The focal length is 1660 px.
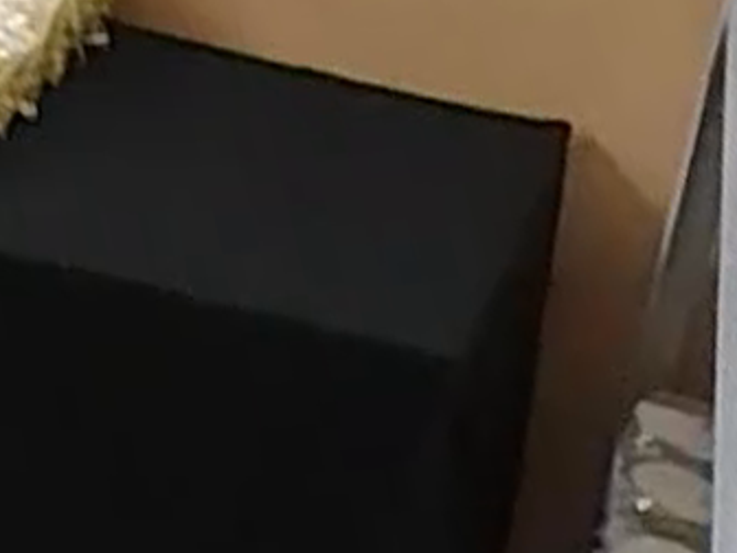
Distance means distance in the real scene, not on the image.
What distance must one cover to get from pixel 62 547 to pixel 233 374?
319 millimetres

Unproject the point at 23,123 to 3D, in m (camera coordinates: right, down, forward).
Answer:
(-0.250, -0.111, 1.193)

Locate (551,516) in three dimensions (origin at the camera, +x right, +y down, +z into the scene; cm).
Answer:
(22.8, 30.0, 209.7)

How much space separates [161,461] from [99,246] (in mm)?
255

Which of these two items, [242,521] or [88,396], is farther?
[242,521]

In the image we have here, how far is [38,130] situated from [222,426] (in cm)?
25.2

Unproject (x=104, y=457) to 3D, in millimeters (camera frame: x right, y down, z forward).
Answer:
(-198, 136, 1233)

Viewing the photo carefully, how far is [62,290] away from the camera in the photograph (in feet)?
3.474

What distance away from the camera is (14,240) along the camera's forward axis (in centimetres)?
102.9

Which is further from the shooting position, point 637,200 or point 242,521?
point 637,200

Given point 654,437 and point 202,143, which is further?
point 654,437

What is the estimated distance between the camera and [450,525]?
1.285 m

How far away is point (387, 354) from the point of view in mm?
1063

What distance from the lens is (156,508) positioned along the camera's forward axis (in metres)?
1.284

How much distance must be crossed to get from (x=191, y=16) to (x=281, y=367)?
16.26 inches

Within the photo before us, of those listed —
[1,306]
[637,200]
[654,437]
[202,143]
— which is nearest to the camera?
[1,306]

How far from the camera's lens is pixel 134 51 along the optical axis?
1291 millimetres

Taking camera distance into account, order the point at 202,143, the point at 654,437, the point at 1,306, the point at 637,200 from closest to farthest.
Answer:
the point at 1,306 → the point at 202,143 → the point at 654,437 → the point at 637,200

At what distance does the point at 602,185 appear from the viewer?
5.278 ft

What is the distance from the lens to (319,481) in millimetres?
1239

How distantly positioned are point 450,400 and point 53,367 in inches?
10.83

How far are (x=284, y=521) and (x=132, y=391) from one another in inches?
7.88

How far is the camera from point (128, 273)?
1029 mm
